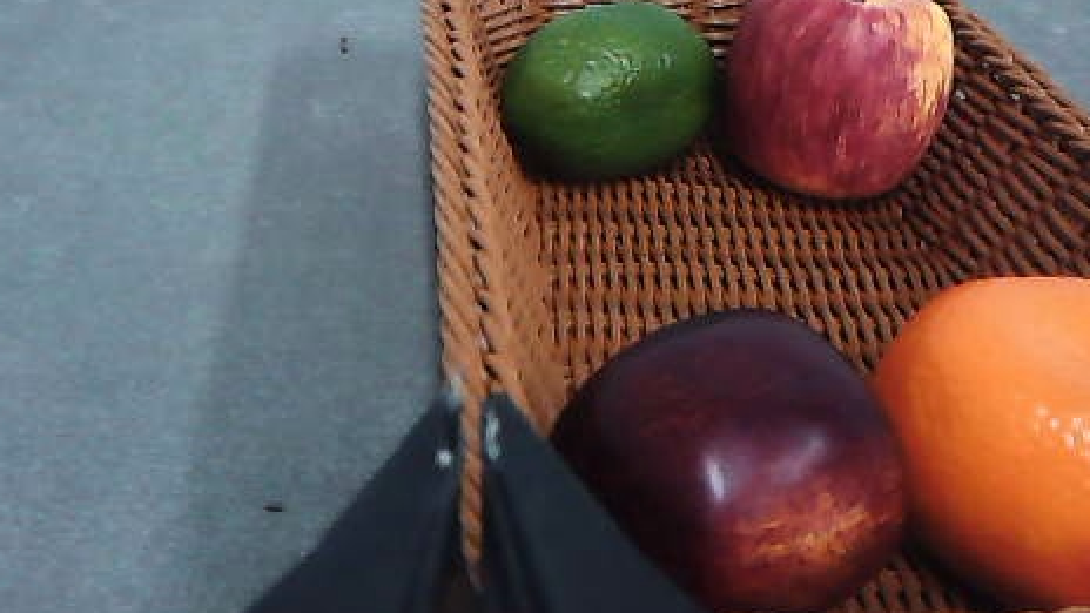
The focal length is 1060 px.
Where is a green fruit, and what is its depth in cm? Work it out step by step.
Position in the image: (609, 90)
Edge pixels: (504, 107), (715, 74)
Size in the image = √((715 - 504)² + (107 - 74)²) = 214 px
Actual size ≈ 7.2 cm
Depth = focal length · actual size / size in the image = 1060 · 7.2 / 214 = 35.7 cm
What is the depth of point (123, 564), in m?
0.24
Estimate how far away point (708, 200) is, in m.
0.36
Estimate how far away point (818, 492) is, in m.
0.19
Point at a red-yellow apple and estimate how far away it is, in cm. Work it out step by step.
Position in the image: (839, 69)
Edge pixels: (727, 70), (944, 109)
Size in the image = √((944 - 727)² + (109 - 70)²) = 220 px
Actual size ≈ 6.8 cm
Depth = focal length · actual size / size in the image = 1060 · 6.8 / 220 = 32.8 cm
